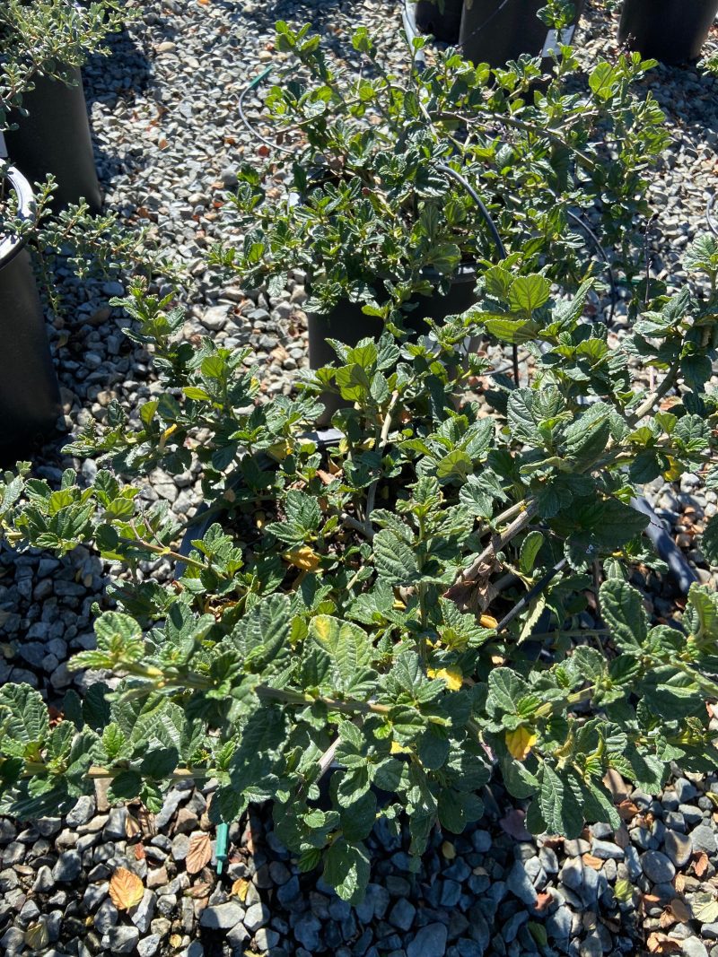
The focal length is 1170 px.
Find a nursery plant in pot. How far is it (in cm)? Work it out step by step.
Position in the image: (431, 184)
Edges: (216, 248), (664, 138)
Apparent size = √((664 − 216)² + (248 − 138)²) = 461 px
Real size ≈ 66.0 cm
Depth = focal length × real size / apparent size = 1170 × 66.0 / 461 = 167.5 cm
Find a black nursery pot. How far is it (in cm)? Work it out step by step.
Position in the image: (373, 326)
Edges: (310, 357), (475, 282)
Apparent size = √((475 − 310)² + (357 − 282)²) = 181 px
Real size ≈ 28.0 cm
Depth = focal length × real size / apparent size = 1170 × 28.0 / 181 = 181.0 cm
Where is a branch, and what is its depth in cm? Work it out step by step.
Position in the image: (495, 546)
Edges: (446, 597), (535, 502)
Apparent size = √((535 − 446)² + (597 − 502)²) = 130 px
Real size ≈ 14.8 cm
Depth = focal length × real size / apparent size = 1170 × 14.8 / 130 = 133.2 cm
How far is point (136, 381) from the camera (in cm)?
195.8
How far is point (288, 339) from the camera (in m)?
2.06
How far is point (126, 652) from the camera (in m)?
1.06
